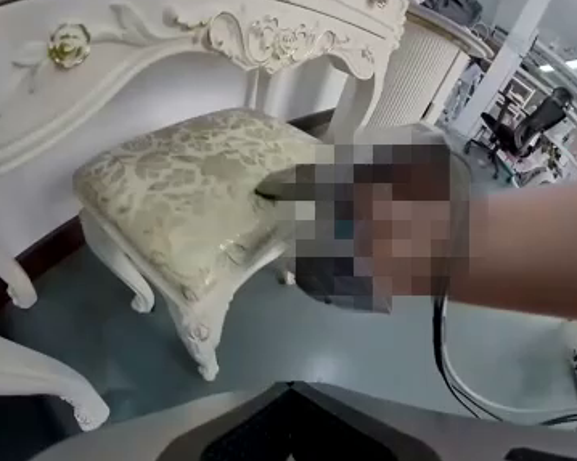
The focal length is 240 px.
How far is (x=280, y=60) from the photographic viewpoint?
29.4 centimetres

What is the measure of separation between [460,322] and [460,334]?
0.056 metres

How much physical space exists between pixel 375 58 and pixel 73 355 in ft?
3.178

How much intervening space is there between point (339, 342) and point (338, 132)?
637 mm

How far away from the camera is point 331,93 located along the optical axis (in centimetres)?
136.0

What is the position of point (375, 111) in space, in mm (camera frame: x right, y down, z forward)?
(326, -461, 874)

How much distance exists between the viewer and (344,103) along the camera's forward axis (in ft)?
2.466

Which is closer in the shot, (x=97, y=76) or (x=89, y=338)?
(x=97, y=76)

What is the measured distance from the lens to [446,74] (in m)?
0.721

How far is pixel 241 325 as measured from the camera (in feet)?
1.896

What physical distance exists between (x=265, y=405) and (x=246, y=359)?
51.5 centimetres

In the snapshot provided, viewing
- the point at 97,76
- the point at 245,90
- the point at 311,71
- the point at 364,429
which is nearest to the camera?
the point at 364,429

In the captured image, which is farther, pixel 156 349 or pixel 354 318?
pixel 354 318

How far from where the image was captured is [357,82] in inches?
24.69

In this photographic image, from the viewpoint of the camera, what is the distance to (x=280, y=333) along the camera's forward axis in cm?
58.4

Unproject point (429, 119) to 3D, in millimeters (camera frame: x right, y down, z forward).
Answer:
(558, -459, 874)

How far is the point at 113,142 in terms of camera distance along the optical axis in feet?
1.867

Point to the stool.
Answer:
(203, 190)
